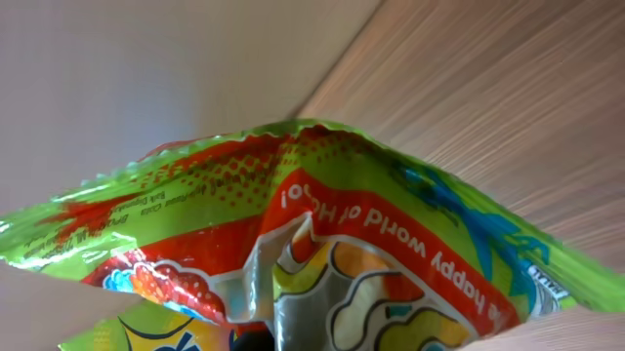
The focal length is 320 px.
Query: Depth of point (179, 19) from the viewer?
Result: Its depth is about 21.2 cm.
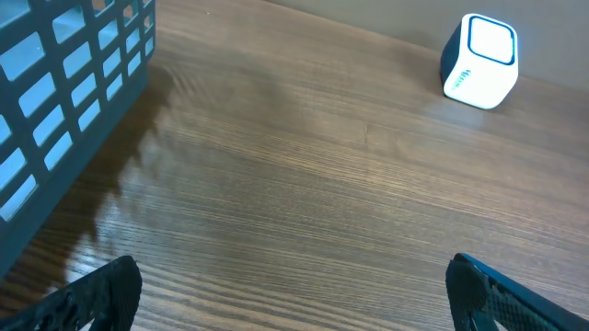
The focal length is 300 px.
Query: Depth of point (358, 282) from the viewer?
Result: Its depth is about 23.2 cm.
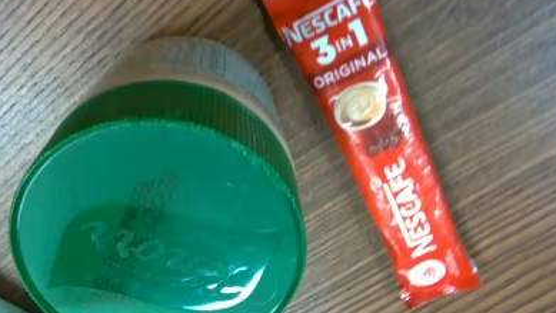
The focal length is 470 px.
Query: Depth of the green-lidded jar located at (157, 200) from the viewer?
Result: Its depth is about 9.3 cm.
